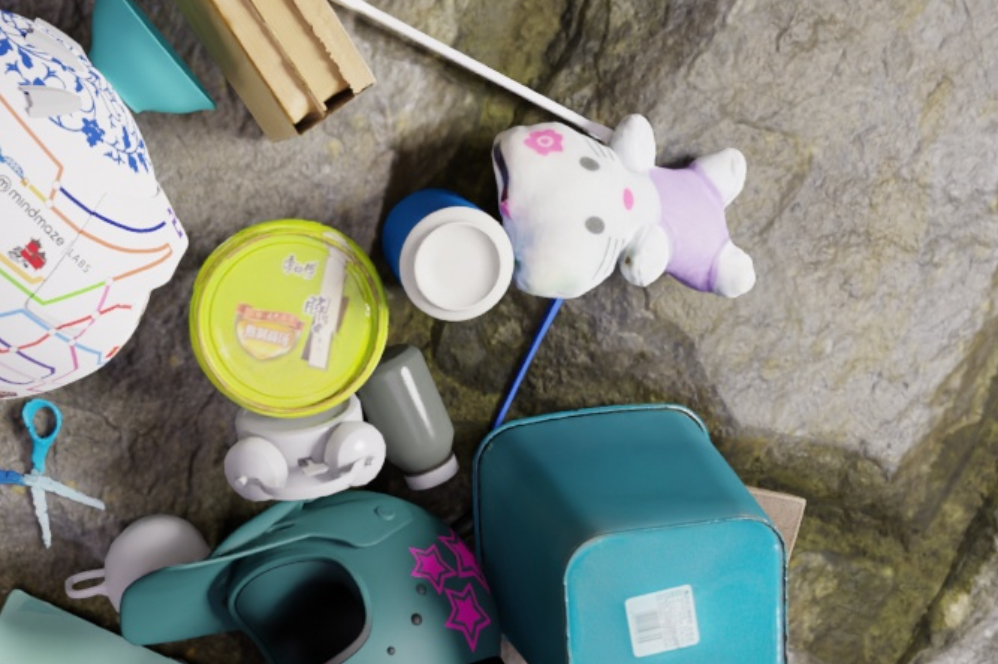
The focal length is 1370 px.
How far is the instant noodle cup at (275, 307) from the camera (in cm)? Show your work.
Opposite edges: (188, 318), (388, 318)
True span ≈ 15.1 cm
Span in the image = 388 - 188 = 200 px
Depth = focal length * true span / span in the image = 1370 * 15.1 / 200 = 103.4 cm
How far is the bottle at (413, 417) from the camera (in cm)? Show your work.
Opposite edges: (385, 351), (443, 483)
True span ≈ 11.4 cm
Span in the image = sqrt((443 - 385)^2 + (483 - 351)^2) = 144 px
Depth = focal length * true span / span in the image = 1370 * 11.4 / 144 = 108.5 cm
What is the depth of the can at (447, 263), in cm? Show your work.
Opposite edges: (384, 255), (513, 255)
True span ≈ 9.4 cm
Span in the image = 513 - 384 = 129 px
Depth = focal length * true span / span in the image = 1370 * 9.4 / 129 = 99.8 cm
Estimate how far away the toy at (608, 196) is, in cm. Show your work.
Opposite edges: (493, 179), (745, 179)
True span ≈ 18.6 cm
Span in the image = 745 - 493 = 252 px
Depth = focal length * true span / span in the image = 1370 * 18.6 / 252 = 101.1 cm
